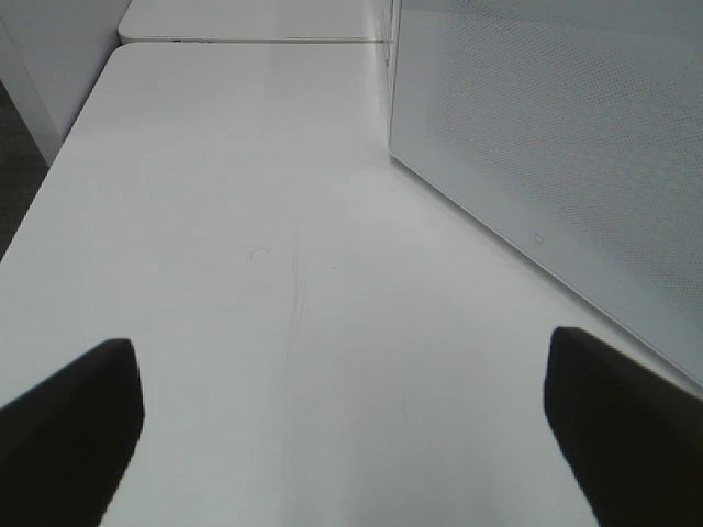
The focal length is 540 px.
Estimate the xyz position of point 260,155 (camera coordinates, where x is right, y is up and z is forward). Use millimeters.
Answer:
(-89, 85, 548)

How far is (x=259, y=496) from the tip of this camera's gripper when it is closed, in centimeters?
24.9

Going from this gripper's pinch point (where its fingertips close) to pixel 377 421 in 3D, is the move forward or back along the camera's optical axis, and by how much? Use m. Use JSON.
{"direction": "forward", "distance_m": 0.241}

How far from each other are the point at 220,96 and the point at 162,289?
272 millimetres

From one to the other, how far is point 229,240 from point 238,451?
0.606ft

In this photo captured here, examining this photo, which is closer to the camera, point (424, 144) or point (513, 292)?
point (513, 292)

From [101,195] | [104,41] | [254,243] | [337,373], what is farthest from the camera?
[104,41]

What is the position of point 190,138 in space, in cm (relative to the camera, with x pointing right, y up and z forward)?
(-16.5, 10.5, 56.6)

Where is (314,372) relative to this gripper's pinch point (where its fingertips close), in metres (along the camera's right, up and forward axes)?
(-0.025, -0.063, 0.265)

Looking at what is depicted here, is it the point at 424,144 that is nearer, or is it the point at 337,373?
the point at 337,373

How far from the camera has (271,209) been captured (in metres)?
0.497

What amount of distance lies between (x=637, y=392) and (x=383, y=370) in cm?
30.6

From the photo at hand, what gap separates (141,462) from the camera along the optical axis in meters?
0.344

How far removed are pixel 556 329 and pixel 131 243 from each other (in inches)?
13.98

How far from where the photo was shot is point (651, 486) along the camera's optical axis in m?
0.086

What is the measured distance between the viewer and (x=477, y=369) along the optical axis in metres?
0.388

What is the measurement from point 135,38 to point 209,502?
0.592m

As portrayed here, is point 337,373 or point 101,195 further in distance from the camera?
point 101,195

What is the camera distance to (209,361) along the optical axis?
1.287 feet

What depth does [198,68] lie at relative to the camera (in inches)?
25.83

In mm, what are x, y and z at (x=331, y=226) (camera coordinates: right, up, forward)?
(-16, 12, 482)

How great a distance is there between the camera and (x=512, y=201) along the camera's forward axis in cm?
42.9

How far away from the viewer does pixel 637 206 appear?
33.9 centimetres

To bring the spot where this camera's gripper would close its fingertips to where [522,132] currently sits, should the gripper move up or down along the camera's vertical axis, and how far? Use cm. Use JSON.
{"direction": "up", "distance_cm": 10.8}

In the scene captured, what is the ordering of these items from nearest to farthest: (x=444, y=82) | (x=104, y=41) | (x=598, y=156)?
(x=598, y=156) → (x=444, y=82) → (x=104, y=41)

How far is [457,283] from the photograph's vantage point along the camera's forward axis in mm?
439

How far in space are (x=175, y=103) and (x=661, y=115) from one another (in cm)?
48.6
